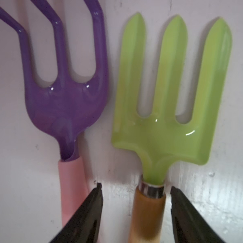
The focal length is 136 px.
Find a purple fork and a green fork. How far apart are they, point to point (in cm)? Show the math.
Purple fork: at (66, 105), depth ≈ 10.2 cm
Green fork: at (167, 130), depth ≈ 9.3 cm
Difference in the image plane ≈ 7.6 cm
Depth difference = 10.2 - 9.3 = 0.9 cm
Total distance = sqrt(difference in the image plane^2 + depth difference^2) = sqrt(7.6^2 + 0.9^2) = 7.7 cm
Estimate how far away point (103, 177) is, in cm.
11.3
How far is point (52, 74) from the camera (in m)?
0.108
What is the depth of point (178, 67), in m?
0.090
